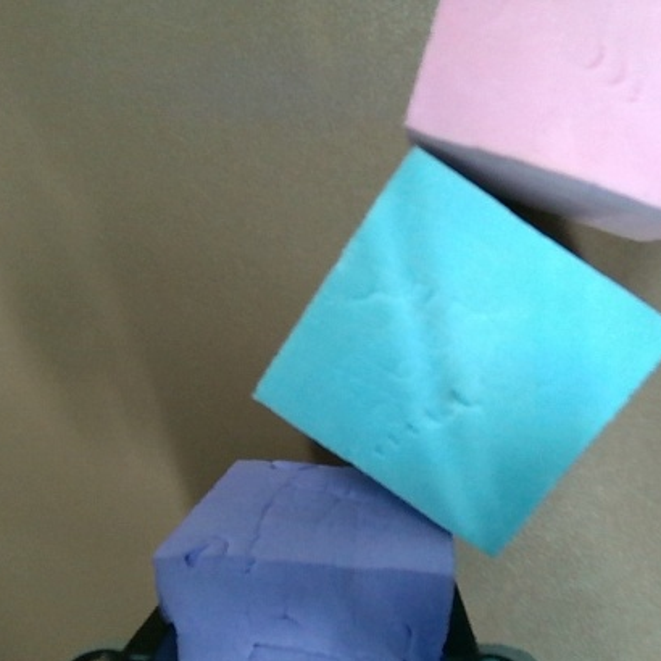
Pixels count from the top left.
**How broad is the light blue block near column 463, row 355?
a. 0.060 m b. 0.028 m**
a.

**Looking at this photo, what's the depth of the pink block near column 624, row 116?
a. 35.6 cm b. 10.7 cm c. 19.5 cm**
b.

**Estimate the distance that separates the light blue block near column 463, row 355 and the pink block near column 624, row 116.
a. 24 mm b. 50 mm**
b.

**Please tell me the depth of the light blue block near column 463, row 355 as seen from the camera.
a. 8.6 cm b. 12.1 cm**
b.

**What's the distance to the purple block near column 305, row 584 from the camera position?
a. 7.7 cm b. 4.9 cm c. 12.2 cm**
c.

